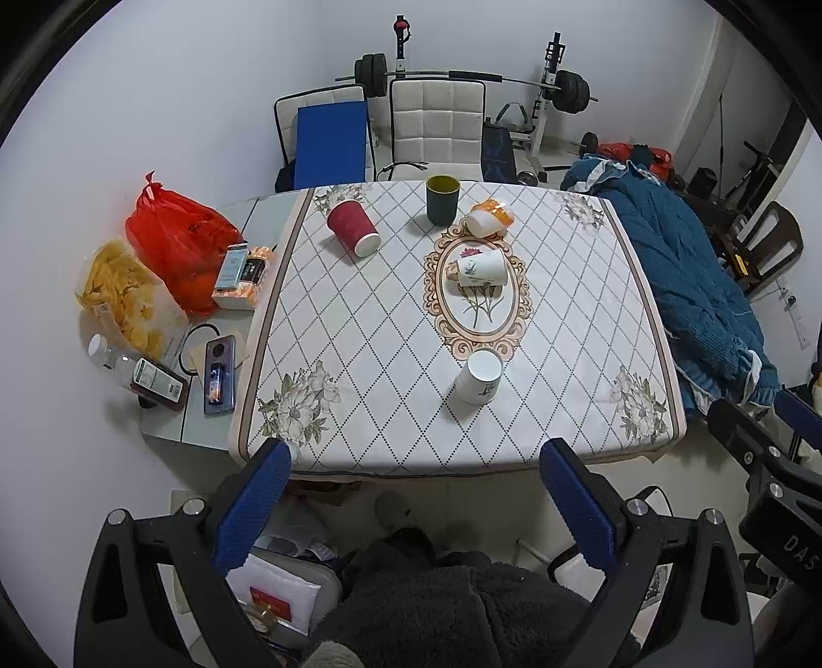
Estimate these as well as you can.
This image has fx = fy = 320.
In standard image pixel coordinates, would the check x(the white cup at x=479, y=376) > x(the phone) pass?
A) no B) yes
-> B)
Reading the scene left to right like a line of text, which comes first, the phone or the white cup at x=479, y=376?
A) the phone B) the white cup
-> A)
